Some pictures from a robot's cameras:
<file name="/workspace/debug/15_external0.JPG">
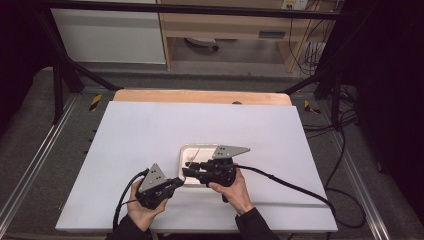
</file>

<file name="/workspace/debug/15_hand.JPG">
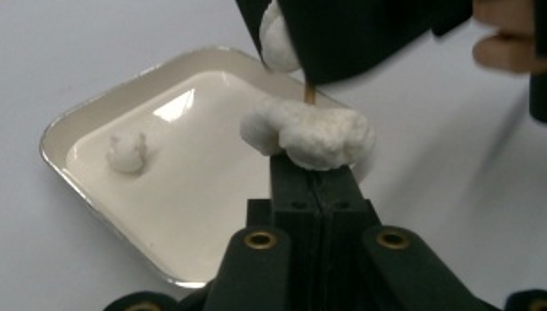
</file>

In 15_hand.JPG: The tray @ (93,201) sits twenty centimetres from the camera.
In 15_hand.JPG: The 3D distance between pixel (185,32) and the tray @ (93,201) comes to nineteen centimetres.
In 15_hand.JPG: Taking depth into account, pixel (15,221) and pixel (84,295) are six centimetres apart.
